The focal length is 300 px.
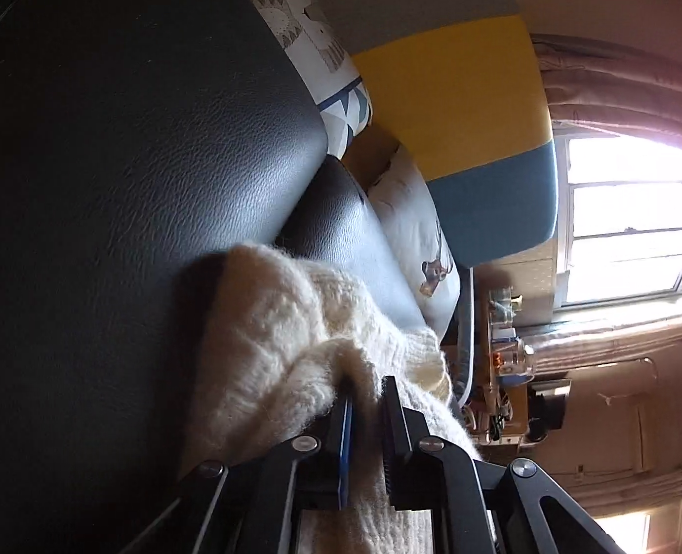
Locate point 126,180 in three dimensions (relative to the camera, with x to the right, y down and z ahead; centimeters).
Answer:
(-7.5, -3.5, 8.3)

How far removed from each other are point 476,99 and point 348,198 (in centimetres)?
60.5

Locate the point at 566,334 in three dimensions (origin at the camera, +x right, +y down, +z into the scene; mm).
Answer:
(1273, 297, 1358)

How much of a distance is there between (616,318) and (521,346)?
2.374 ft

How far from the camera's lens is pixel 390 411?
0.09 meters

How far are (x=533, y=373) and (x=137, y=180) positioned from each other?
6.271 ft

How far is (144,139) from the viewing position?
0.292 ft

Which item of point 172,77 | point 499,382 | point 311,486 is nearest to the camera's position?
point 311,486

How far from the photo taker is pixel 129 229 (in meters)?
0.08

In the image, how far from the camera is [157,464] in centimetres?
7.2

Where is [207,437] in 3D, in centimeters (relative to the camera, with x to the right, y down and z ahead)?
(-4.4, 5.0, 8.1)

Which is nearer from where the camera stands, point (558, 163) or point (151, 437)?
point (151, 437)

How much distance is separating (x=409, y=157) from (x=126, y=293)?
71.3 cm

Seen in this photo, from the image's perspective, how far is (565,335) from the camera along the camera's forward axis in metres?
1.36

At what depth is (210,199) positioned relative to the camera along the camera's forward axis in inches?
4.60

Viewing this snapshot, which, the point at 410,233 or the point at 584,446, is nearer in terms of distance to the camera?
the point at 410,233

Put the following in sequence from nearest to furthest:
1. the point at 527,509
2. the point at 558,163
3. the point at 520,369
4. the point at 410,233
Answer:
the point at 527,509 < the point at 410,233 < the point at 558,163 < the point at 520,369

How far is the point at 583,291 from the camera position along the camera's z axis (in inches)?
53.15

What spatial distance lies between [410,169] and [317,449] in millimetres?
693

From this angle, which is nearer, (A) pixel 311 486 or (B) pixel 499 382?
(A) pixel 311 486

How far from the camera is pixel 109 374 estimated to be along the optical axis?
69 millimetres

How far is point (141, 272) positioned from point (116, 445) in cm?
5.7

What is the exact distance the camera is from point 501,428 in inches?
64.12
